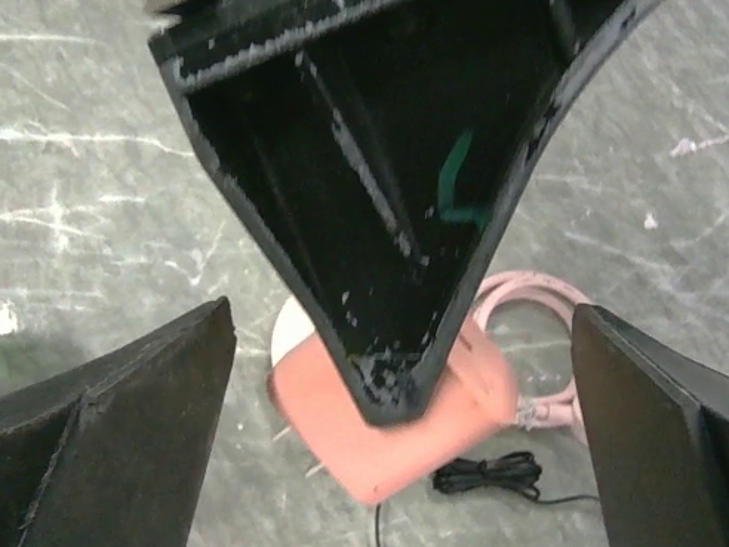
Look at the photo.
Comparing the spot at column 20, row 352 and the spot at column 617, row 175, the smaller distance from the camera belongs to the spot at column 20, row 352.
Comparing the spot at column 676, row 485 and the spot at column 65, row 71, the smaller distance from the camera belongs to the spot at column 676, row 485.
Comparing the spot at column 196, row 472 and the spot at column 108, row 323, the smaller distance from the camera belongs to the spot at column 196, row 472.
The segment joining the spot at column 20, row 352 and the spot at column 676, row 485 has a length of 38.9 centimeters.
Looking through the camera, the spot at column 535, row 279 is about 42.9 centimeters away.
The spot at column 196, row 472 lies at a distance from the spot at column 535, row 279 of about 33.2 centimeters.
The spot at column 617, row 175 lies at a distance from the spot at column 65, row 71 of about 40.2 centimeters.
